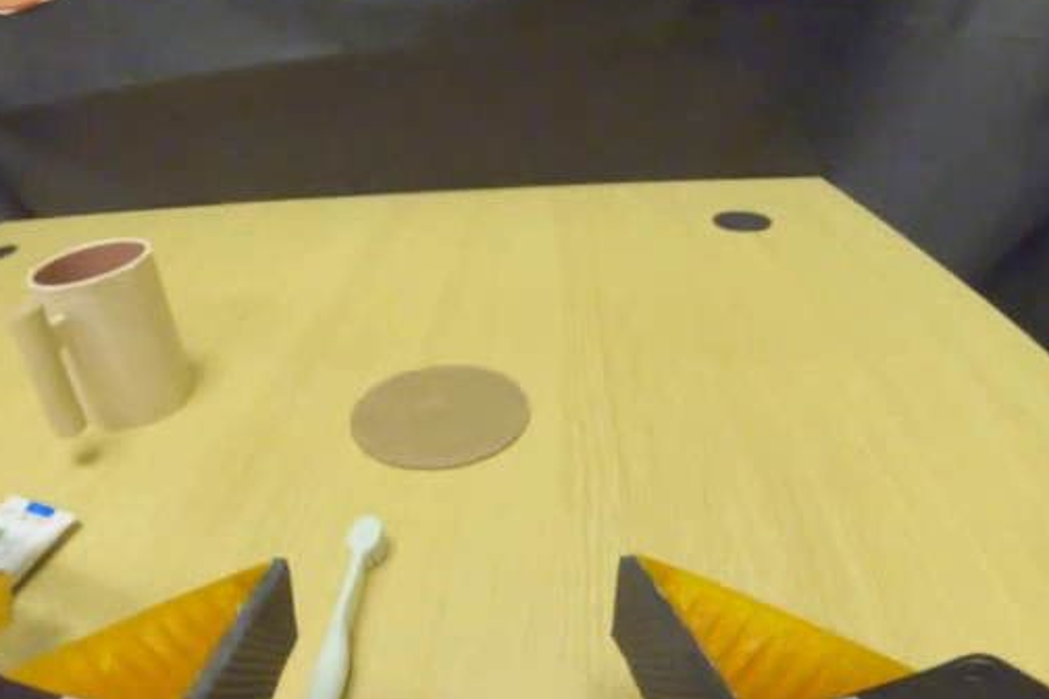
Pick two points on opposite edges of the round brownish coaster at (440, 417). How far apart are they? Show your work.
Physical span ≈ 9.3 cm
Edges: (350, 418), (527, 418)
Span in pixels = 527 − 350 = 177 px
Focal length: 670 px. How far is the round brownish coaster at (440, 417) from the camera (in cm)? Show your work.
Distance from the camera = focal length × physical span ÷ span in pixels = 670 × 9.3 ÷ 177 = 35.2 cm
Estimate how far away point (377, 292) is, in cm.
49.8
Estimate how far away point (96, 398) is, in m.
0.333
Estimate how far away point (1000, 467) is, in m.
0.225
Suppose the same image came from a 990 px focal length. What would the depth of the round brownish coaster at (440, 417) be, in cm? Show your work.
Distance from the camera = focal length × physical span ÷ span in pixels = 990 × 9.3 ÷ 177 = 52.0 cm
